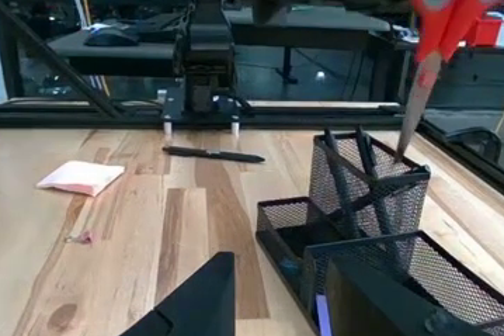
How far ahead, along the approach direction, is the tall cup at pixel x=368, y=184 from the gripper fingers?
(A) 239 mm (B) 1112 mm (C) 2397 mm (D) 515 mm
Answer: A
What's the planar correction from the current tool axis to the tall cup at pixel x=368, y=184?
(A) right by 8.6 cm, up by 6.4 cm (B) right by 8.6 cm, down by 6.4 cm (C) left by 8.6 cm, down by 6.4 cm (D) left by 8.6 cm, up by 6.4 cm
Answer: B
